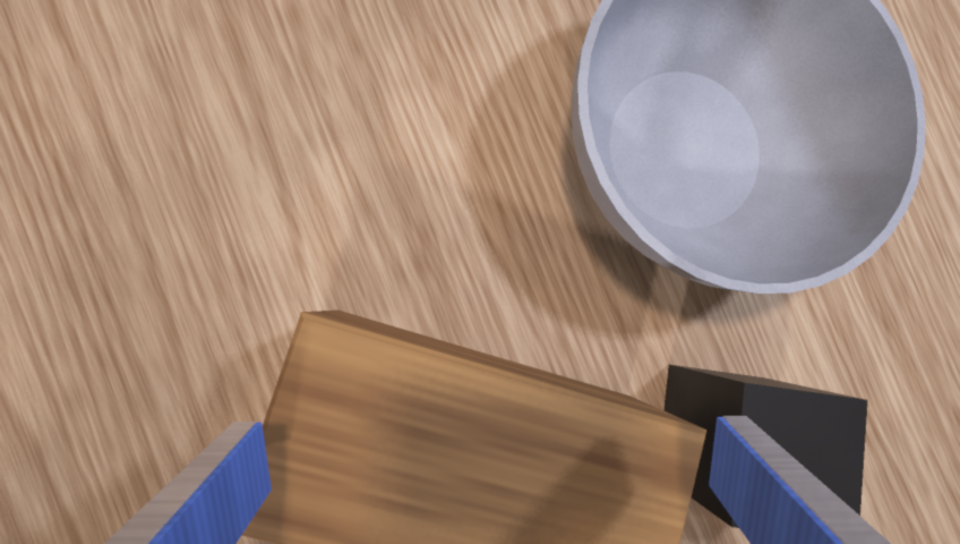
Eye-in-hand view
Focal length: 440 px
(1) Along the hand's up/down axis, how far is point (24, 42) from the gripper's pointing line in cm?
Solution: Up: 10.5 cm.
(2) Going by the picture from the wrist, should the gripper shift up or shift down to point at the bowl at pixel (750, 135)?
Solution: Up.
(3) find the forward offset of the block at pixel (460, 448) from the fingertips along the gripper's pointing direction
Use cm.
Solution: 1.4 cm.
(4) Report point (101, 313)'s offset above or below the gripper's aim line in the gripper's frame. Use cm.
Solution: Up: 1.3 cm.
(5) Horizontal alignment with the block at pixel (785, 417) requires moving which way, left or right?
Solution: Right.
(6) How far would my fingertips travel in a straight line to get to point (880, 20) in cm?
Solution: 18.9 cm.
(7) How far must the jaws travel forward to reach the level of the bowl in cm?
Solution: 10.6 cm.
